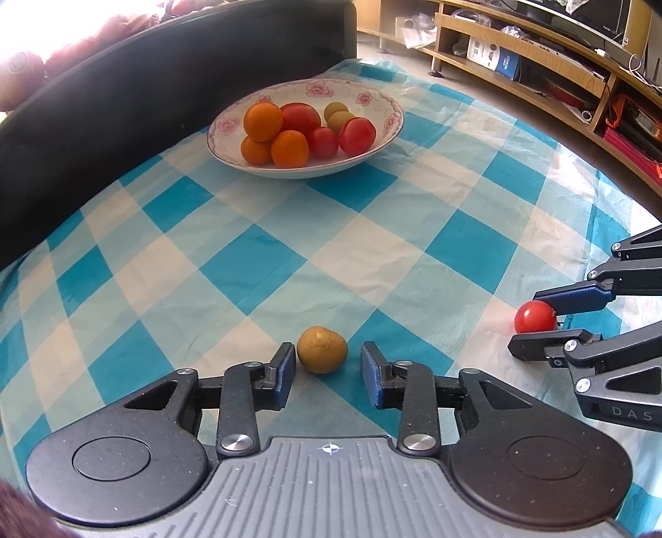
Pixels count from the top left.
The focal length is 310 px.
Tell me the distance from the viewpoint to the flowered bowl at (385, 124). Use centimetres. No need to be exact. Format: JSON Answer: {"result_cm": 25}
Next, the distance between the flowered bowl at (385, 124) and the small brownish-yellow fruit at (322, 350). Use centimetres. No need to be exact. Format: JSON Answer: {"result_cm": 21}
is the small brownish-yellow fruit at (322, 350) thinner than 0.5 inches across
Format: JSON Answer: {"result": false}
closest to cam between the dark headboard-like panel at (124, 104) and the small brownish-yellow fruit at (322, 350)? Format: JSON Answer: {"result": "small brownish-yellow fruit"}
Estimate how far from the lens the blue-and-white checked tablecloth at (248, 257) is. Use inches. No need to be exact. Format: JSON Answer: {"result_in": 8}
